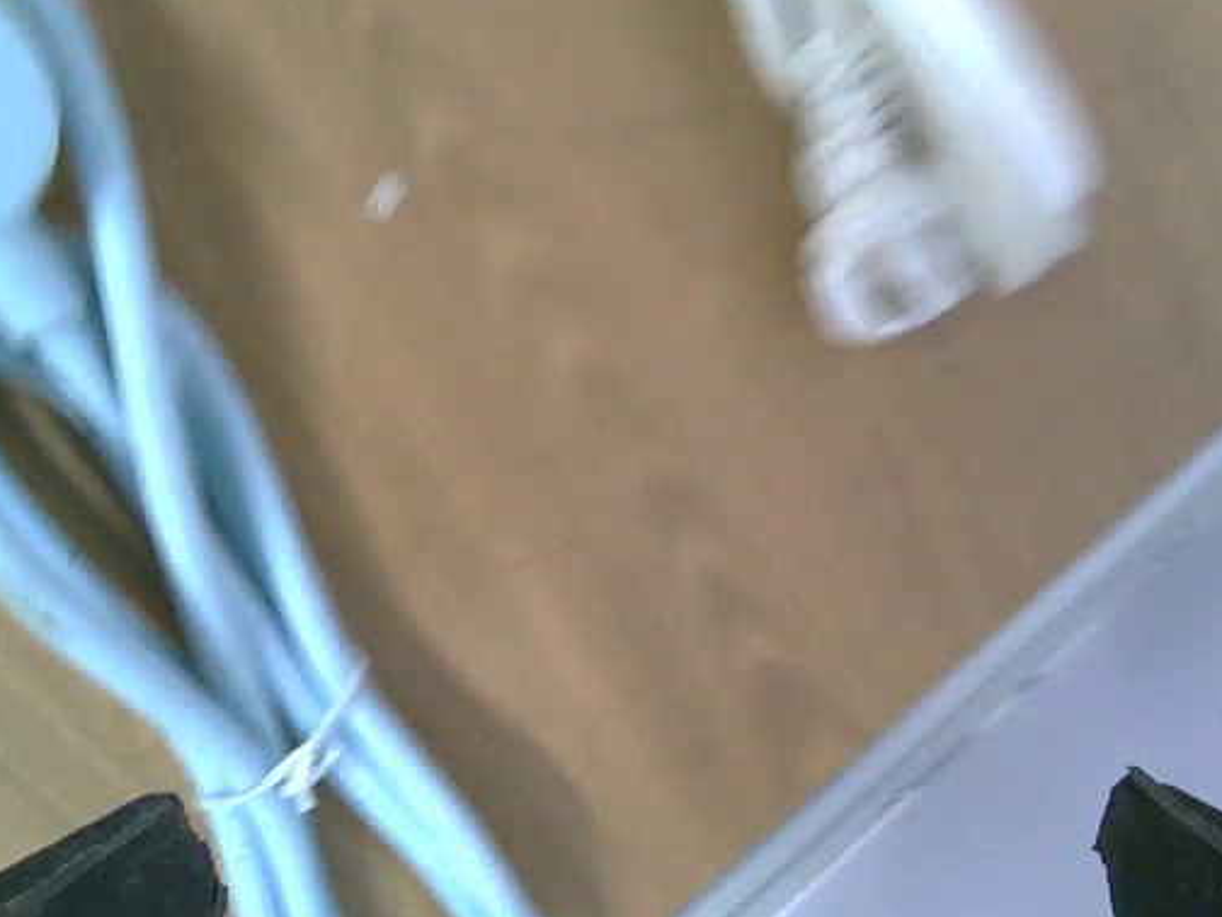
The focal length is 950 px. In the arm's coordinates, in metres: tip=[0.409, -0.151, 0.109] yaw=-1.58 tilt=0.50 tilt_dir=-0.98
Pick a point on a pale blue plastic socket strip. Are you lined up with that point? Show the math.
Pale blue plastic socket strip: at (27, 306)
Spot straight below the gripper: (453, 613)
Offset right in the picture ≈ -0.060 m
Offset up in the picture ≈ 0.056 m
Picture right, in the arm's axes = (cos(yaw), sin(yaw)) = (cos(-1.58), sin(-1.58)) = (-0.009, -1.000)
Picture up, in the arm's axes = (-sin(yaw), cos(yaw)) = (1.000, -0.009)
Move = offset right × picture right + offset up × picture up = -0.060 × (-0.009, -1.000) + 0.056 × (1.000, -0.009) = (0.057, 0.059) m
Goal = tip + move = (0.409, -0.151) + (0.057, 0.059) = (0.466, -0.092) m
Length of the move = √(0.057² + 0.059²) = 0.082 m
Lined up (within 0.02 m)? 0.082 ≥ 0.02, so no
